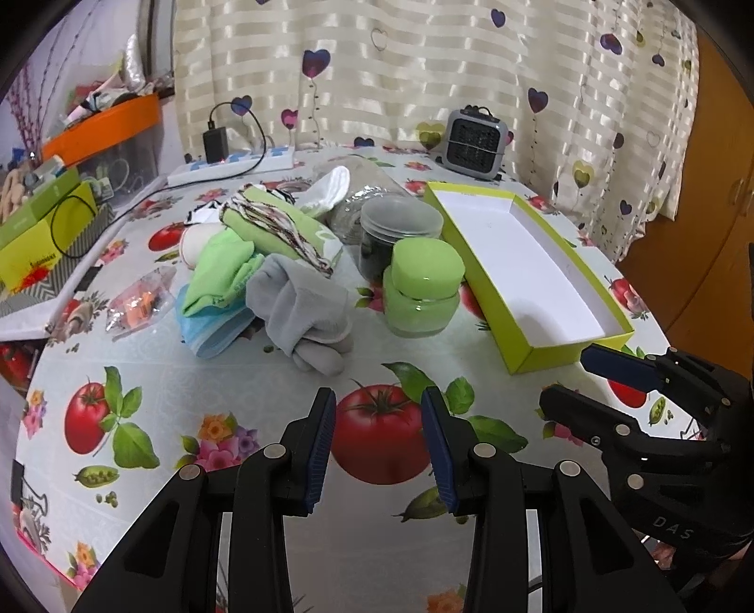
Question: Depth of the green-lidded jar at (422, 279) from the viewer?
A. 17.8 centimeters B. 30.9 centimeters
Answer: A.

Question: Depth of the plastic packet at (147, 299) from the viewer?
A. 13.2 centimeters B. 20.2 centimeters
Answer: B.

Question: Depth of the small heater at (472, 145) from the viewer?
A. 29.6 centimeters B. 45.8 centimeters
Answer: B.

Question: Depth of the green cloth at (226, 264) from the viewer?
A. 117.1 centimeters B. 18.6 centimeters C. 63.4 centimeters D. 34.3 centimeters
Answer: B.

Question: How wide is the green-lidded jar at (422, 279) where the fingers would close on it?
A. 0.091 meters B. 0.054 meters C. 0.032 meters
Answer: B.

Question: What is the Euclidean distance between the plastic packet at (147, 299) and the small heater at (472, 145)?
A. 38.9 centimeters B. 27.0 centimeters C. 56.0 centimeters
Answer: C.

